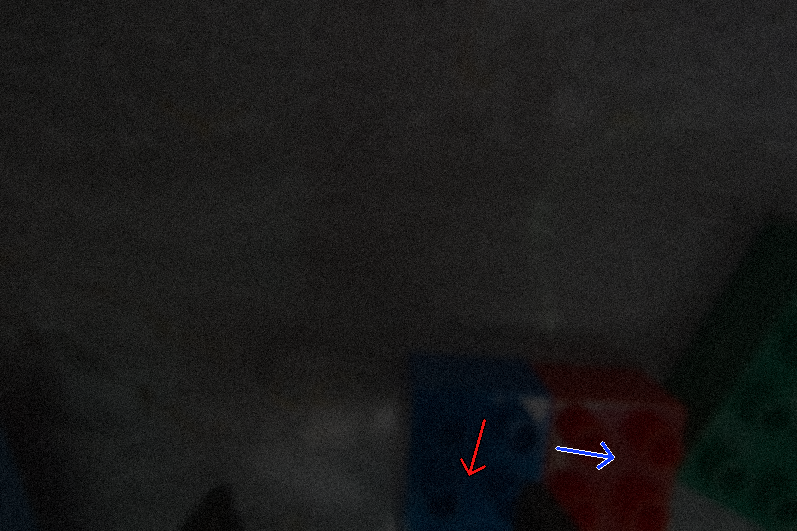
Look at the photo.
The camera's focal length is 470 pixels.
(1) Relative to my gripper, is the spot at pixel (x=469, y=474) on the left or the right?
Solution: Right
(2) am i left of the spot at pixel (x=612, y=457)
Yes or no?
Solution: Yes
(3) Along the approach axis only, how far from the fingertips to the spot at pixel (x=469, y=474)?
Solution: 1.2 cm
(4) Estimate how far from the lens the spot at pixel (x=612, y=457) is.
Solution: 11.0 cm
